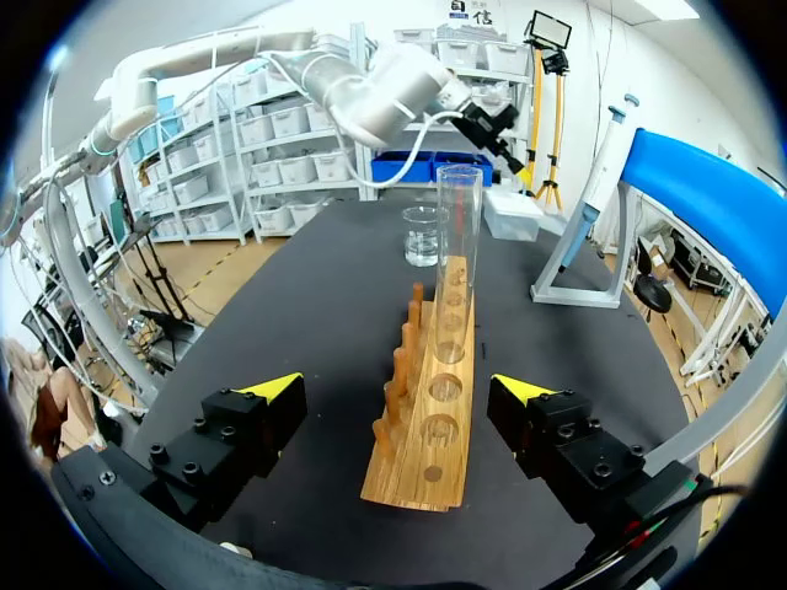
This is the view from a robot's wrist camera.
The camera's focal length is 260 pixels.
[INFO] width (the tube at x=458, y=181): 0.7 in
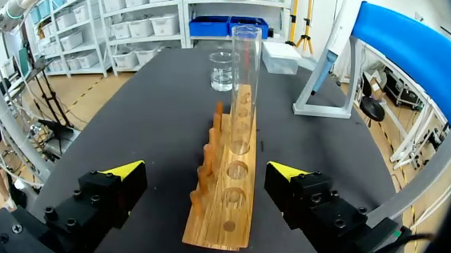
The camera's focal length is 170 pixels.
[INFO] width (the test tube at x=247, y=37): 0.7 in
